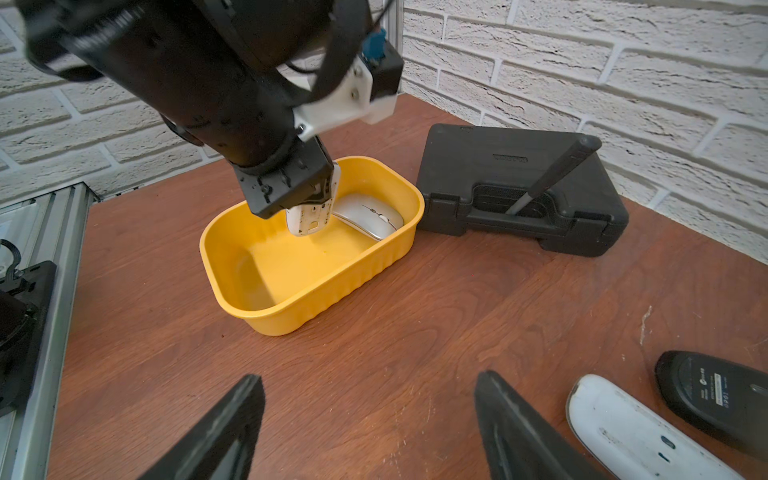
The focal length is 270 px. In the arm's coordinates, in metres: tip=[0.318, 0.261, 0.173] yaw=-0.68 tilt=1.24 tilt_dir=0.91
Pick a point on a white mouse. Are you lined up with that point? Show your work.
White mouse: pixel (361, 211)
Going straight down, the gripper lands at: (384, 461)
Gap right in the picture ≈ -0.024 m
Gap up in the picture ≈ 0.246 m
Picture right, in the arm's axes = (cos(yaw), sin(yaw)) = (cos(-0.68), sin(-0.68)) = (0.778, -0.629)
Picture up, in the arm's axes = (-sin(yaw), cos(yaw)) = (0.629, 0.778)
Move = gap right · picture right + gap up · picture up = -0.024 · (0.778, -0.629) + 0.246 · (0.629, 0.778) = (0.136, 0.206) m
Goal = tip + move = (0.318, 0.261) + (0.136, 0.206) = (0.454, 0.467) m
Length of the move = √(0.136² + 0.206²) = 0.247 m
Lined up (within 0.02 m)? 0.247 ≥ 0.02, so no
